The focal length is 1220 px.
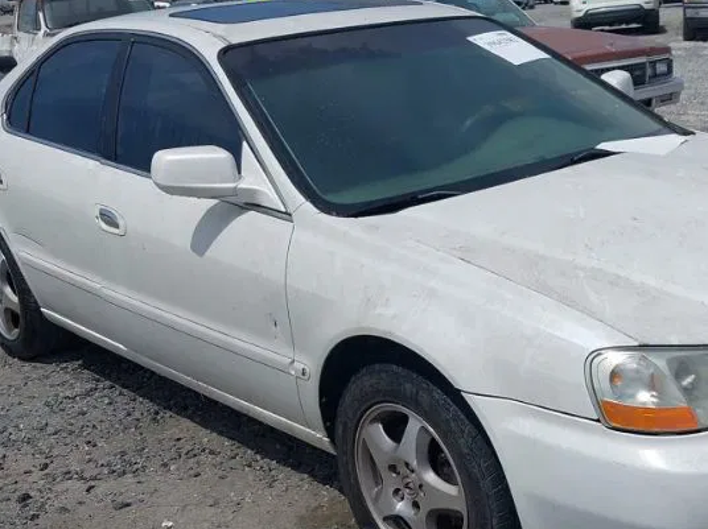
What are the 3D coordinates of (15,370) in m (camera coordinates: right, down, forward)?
(-1.59, 0.50, 5.88)

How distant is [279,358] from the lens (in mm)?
3817

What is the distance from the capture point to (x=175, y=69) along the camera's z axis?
4.48m

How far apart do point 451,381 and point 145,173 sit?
5.85 ft

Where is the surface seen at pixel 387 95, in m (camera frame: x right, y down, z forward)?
(0.12, -0.58, 4.18)

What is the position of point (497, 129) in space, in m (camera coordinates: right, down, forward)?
(0.50, -0.47, 4.20)

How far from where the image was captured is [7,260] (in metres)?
5.59

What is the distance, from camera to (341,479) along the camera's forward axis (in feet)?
12.2

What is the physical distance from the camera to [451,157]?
4.01 m

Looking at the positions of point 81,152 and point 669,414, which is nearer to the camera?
point 669,414

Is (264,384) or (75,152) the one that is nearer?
(264,384)

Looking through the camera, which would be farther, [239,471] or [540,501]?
[239,471]

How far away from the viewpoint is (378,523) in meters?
3.62

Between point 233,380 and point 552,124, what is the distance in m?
1.44

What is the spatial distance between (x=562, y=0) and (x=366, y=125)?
31.5 meters

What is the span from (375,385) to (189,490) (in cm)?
125

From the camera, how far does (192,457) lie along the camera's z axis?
467 cm

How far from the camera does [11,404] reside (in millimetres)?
5436

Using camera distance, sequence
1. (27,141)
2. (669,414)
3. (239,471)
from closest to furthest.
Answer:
(669,414)
(239,471)
(27,141)

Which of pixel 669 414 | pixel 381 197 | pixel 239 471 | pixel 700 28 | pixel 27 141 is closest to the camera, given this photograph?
pixel 669 414

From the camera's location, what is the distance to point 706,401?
112 inches

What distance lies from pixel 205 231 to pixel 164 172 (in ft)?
1.10

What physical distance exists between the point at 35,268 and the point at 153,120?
1.13 metres
